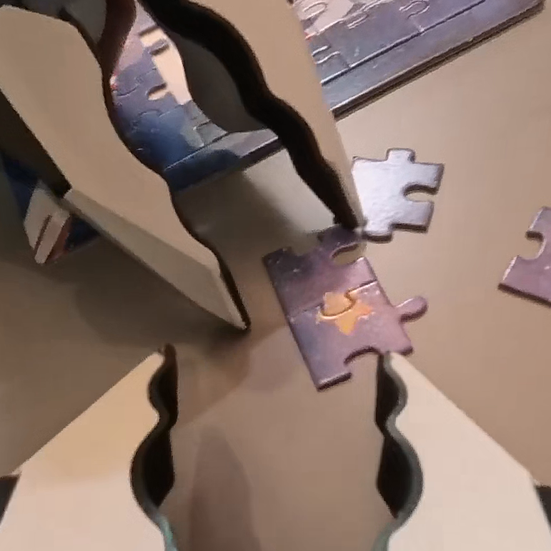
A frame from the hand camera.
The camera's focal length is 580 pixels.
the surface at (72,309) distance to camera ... 20.9cm
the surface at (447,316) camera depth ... 17.8cm
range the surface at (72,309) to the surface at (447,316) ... 12.9cm
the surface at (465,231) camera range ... 19.5cm
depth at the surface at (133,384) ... 11.3cm
